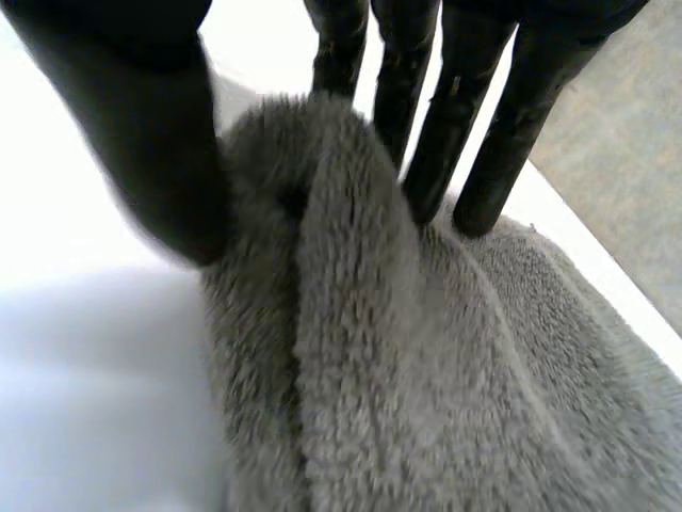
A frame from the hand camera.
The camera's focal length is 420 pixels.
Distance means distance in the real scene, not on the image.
> What's the straight distance from the point at <593, 102> over to the point at <42, 163>?
825 mm
> Please tell me the depth of the point at <681, 346> as seen from the camera.
525 mm
> how far away is the point at <42, 163> from the camera in this shot
211 mm
> In this picture, how far from the camera is the point at <583, 193>?
710 mm
> Compared with the point at <593, 102>, is the point at <662, 334> closer to the camera?
Yes
> I'm trying to tell which is farther from the camera, the point at <135, 361> or the point at <555, 165>.
The point at <555, 165>
> I'd like to know the distance between the point at <681, 346> and the point at <555, 165>.
369 mm
> Could you work out the distance between the point at <583, 193> and the point at <662, 334>?
278 mm
